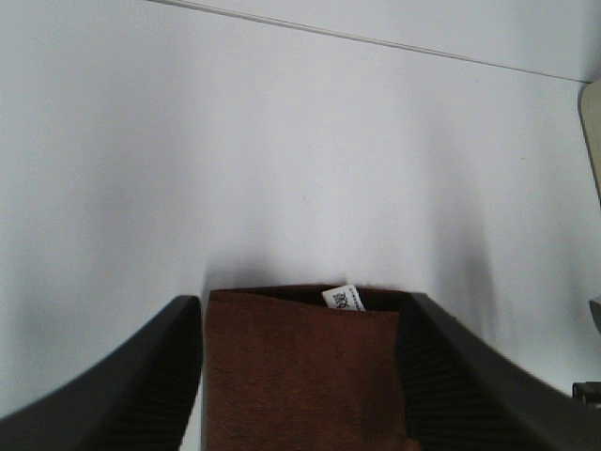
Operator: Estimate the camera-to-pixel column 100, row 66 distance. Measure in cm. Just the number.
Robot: 27.7
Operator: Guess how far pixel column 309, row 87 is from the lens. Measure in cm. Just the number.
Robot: 34.1
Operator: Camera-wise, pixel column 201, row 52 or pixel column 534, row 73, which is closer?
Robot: pixel column 201, row 52
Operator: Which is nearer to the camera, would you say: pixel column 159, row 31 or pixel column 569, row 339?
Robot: pixel column 159, row 31
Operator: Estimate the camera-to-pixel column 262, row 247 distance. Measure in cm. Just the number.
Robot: 30.6
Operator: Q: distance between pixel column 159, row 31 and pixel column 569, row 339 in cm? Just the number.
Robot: 43.1
